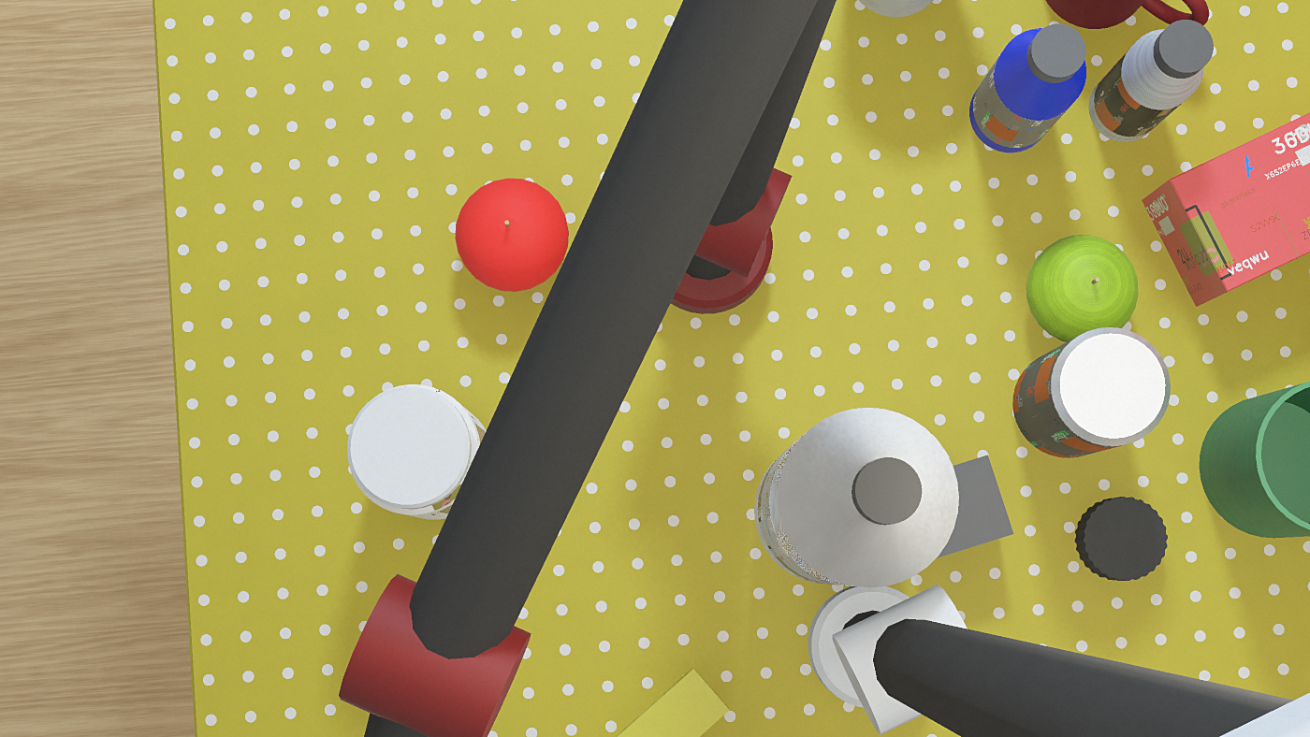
In this image, the depth of the jar located at column 413, row 450 is roughly one hundred three centimetres.
When the bottle located at column 858, row 500 and the can located at column 1092, row 394 are compared by camera distance, the farther is the can.
Seen from the camera, of the point at column 633, row 220 and the point at column 445, row 65 the further one is the point at column 445, row 65.
Measured in 3D, the distance from the jar located at column 413, row 450 to the point at column 456, row 511 is twenty-three centimetres.
